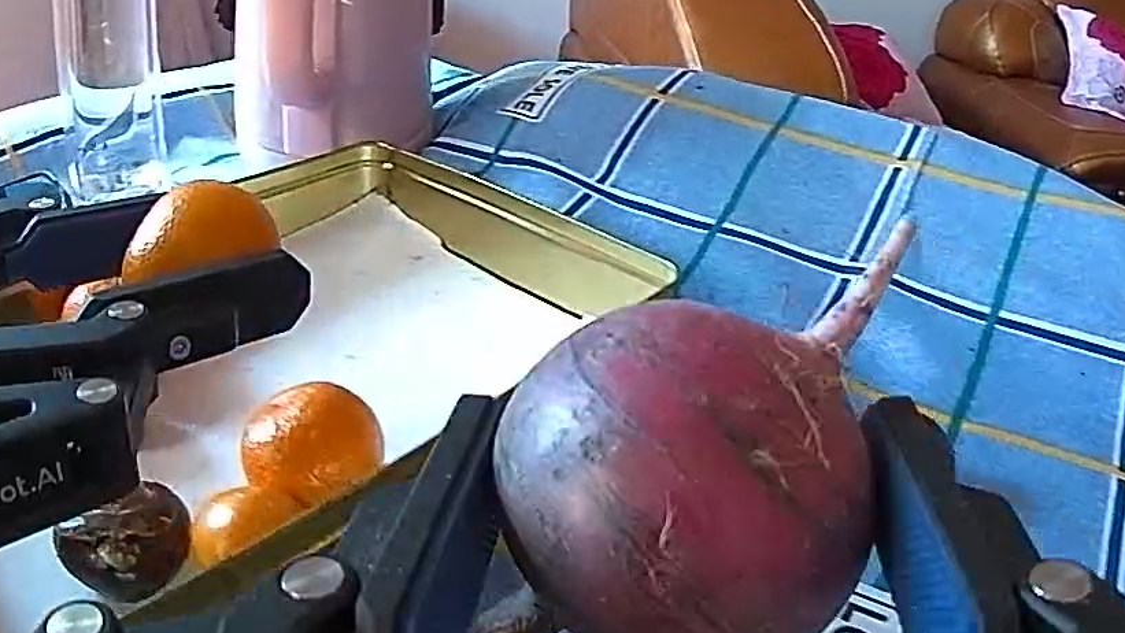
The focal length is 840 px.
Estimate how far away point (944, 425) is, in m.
0.330
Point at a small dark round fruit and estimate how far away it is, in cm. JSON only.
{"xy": [125, 550], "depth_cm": 17.6}
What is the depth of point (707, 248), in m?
0.441
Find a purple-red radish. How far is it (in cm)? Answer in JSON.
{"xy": [681, 456], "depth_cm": 9.1}
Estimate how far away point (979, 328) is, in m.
0.385
